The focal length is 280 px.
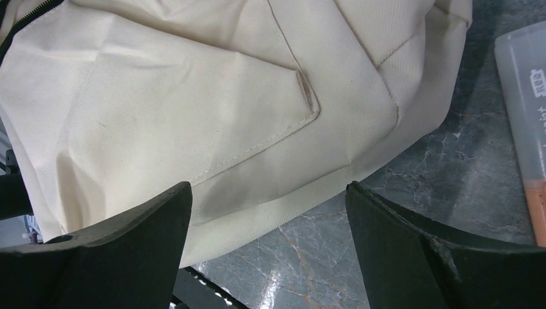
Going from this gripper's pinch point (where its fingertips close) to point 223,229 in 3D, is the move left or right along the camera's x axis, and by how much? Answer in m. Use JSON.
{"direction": "left", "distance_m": 0.032}

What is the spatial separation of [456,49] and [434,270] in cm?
11.0

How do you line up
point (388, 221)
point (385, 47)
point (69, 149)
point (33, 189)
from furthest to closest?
point (33, 189) → point (69, 149) → point (385, 47) → point (388, 221)

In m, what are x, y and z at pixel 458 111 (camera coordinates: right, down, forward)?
(0.105, -0.025, 0.155)

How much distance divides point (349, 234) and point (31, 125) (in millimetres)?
260

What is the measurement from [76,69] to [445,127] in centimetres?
24.0

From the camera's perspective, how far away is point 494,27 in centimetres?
14.3

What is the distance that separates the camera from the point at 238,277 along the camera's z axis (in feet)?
0.816

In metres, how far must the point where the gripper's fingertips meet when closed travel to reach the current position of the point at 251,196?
0.012

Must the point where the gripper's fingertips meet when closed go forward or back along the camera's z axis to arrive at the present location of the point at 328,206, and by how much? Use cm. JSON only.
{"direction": "forward", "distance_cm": 5.0}

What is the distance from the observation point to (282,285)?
227 millimetres

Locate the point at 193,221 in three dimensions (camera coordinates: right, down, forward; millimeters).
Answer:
(-52, 44, 186)

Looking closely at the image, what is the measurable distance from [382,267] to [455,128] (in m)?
0.102

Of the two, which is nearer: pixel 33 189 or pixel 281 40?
pixel 281 40

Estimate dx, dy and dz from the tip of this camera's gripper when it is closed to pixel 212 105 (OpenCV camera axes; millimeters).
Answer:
(-34, -47, 20)

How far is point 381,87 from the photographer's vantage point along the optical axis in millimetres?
116

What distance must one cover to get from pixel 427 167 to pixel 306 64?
9.6 centimetres

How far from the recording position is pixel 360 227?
12.4 centimetres

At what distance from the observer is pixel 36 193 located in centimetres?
23.0

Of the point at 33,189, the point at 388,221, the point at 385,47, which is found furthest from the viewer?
the point at 33,189

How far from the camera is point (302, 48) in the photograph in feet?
0.457

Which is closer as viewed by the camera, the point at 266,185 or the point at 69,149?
the point at 266,185

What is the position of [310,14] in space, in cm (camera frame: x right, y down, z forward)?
(1.9, -6.8, 13.4)

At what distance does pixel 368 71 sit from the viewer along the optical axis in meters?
0.118

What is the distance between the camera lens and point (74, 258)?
0.060 meters

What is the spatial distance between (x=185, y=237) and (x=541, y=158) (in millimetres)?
179

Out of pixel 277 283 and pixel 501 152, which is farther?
pixel 277 283
